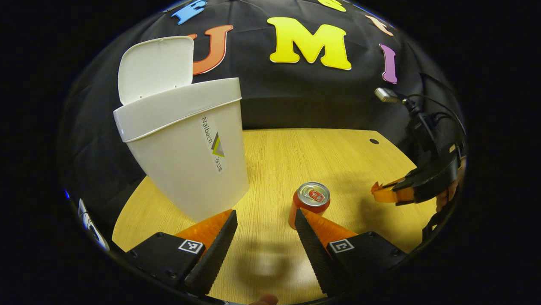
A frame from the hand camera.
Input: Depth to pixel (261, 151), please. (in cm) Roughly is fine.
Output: 49 centimetres or so.
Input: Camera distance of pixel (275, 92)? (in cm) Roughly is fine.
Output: 47 centimetres from the camera.
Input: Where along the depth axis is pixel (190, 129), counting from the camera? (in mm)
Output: Maybe 144 millimetres.
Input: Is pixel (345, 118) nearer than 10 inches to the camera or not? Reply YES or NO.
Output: NO
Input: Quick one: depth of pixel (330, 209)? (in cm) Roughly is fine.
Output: That's 27 centimetres.
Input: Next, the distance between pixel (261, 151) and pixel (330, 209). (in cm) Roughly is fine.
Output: Straight line: 32 centimetres.
